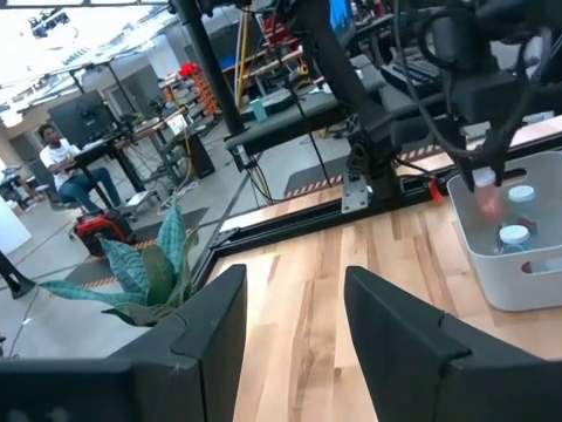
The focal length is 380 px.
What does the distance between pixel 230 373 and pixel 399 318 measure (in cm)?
3.7

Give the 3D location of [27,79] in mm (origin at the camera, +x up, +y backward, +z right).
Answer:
(1606, -4444, -3091)

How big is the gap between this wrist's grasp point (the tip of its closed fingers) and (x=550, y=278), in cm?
37.0

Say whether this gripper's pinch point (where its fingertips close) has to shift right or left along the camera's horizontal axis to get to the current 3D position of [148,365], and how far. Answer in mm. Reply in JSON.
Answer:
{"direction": "left", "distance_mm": 19}

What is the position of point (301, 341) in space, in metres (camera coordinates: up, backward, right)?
(-0.170, -0.494, 0.026)

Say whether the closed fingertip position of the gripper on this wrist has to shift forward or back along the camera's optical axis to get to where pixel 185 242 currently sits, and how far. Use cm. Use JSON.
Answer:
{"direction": "forward", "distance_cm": 34.1}

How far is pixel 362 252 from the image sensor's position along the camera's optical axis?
24.07 inches

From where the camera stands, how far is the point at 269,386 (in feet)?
1.477

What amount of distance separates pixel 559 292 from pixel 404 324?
1.319 ft

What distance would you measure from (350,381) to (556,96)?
1.227 feet

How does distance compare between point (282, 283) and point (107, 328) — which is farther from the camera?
point (107, 328)

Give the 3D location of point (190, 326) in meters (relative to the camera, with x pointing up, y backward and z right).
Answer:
(-0.021, -0.068, -0.017)

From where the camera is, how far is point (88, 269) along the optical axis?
356.5cm

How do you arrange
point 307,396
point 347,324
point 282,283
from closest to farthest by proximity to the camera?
point 307,396 < point 347,324 < point 282,283

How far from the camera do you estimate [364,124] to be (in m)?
0.626

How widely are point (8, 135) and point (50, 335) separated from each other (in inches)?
123.86

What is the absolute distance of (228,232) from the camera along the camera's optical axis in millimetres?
848

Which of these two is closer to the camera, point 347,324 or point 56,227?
point 347,324

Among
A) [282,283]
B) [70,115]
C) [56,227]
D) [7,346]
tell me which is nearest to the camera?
[282,283]

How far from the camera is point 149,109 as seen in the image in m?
4.855

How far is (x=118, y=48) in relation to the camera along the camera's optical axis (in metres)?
4.597

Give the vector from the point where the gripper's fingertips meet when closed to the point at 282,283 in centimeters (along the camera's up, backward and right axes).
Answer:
(-9.9, -51.7, -0.3)

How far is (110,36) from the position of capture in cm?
450.3

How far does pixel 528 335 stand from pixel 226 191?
3.598m

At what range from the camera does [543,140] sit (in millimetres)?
648

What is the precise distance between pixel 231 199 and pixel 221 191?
1.270ft

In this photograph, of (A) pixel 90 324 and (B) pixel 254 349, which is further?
(A) pixel 90 324
